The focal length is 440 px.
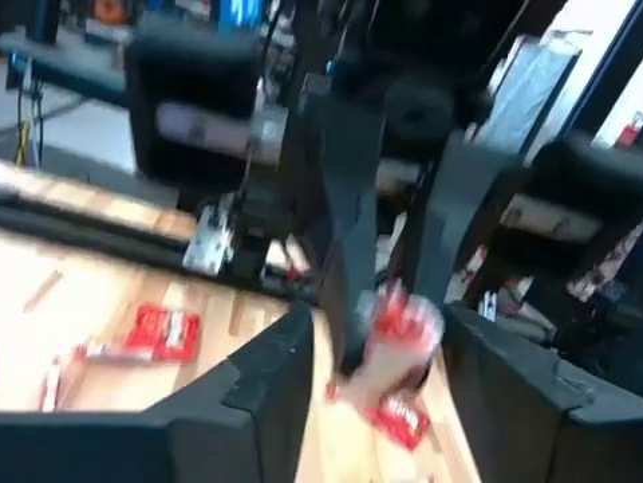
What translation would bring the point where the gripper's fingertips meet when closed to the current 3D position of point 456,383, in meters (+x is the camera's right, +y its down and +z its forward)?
(0.015, 0.011, -0.015)

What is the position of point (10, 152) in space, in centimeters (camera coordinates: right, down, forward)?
(-174.8, -50.0, 249.9)

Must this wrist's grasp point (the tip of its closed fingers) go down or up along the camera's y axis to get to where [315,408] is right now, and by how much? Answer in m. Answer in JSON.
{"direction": "down", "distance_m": 0.168}

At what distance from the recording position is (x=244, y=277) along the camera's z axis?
628 millimetres

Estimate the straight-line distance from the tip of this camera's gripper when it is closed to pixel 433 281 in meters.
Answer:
0.02

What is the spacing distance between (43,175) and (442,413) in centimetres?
69.3

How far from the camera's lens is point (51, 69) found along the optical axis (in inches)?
31.68

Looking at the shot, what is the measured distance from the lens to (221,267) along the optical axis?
2.062 ft

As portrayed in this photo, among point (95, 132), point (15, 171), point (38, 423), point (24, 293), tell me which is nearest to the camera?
point (38, 423)

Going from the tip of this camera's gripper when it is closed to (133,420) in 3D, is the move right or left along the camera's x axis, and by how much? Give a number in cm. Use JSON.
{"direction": "left", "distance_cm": 3.0}

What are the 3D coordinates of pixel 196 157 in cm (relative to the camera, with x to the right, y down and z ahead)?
(-4.5, -3.0, 15.9)

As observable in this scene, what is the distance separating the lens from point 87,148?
2855 millimetres

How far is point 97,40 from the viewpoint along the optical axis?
97.9 centimetres

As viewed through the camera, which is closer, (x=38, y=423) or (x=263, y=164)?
(x=38, y=423)

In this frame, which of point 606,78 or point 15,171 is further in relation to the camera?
point 15,171

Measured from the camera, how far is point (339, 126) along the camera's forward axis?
13.3 cm

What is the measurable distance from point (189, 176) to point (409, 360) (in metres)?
0.11

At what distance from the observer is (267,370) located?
0.07 metres

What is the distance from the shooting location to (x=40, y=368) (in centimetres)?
41.4

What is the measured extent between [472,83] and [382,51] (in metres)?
0.03

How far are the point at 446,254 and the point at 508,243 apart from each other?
0.236ft

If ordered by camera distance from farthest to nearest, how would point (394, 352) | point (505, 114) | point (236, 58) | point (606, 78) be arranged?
point (505, 114)
point (606, 78)
point (236, 58)
point (394, 352)

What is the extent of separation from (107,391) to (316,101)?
39.1 cm

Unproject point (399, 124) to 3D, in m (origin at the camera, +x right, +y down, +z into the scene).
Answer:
(0.027, -0.040, 0.149)

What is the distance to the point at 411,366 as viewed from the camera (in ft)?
0.33

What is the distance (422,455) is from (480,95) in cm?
43.9
